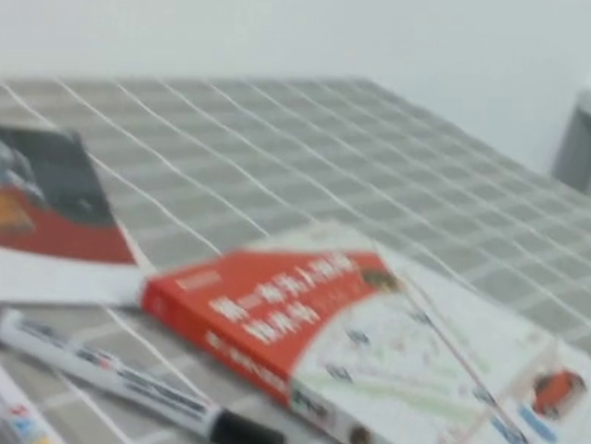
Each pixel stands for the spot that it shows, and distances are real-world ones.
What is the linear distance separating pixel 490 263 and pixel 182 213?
0.715 ft

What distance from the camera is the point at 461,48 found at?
1.084 m

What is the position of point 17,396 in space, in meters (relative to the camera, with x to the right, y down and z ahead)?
(-0.111, 0.070, 0.367)

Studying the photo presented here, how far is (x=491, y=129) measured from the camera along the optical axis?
3.953 feet

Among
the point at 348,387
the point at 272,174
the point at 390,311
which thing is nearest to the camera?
the point at 348,387

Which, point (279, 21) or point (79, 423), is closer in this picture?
point (79, 423)

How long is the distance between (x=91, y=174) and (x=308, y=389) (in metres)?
0.253

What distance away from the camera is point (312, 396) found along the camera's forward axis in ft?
1.364

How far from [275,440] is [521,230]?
383 millimetres

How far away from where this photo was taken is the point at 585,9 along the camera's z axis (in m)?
1.211

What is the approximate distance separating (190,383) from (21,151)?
251 millimetres

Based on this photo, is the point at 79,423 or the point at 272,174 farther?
the point at 272,174

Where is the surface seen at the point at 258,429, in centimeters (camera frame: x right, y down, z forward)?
(-1.6, 8.9, 38.6)

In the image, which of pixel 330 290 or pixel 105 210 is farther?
pixel 105 210

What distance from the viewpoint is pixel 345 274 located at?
0.531m

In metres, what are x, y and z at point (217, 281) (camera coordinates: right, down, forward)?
(-0.042, 0.032, 0.483)

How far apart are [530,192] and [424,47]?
0.304 metres

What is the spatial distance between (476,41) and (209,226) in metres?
0.624

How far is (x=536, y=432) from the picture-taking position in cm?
43.1

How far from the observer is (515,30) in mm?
1135

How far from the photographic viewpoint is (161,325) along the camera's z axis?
463 mm

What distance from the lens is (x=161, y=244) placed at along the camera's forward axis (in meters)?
0.541

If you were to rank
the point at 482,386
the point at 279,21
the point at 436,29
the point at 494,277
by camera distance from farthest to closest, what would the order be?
the point at 436,29 > the point at 279,21 > the point at 494,277 > the point at 482,386
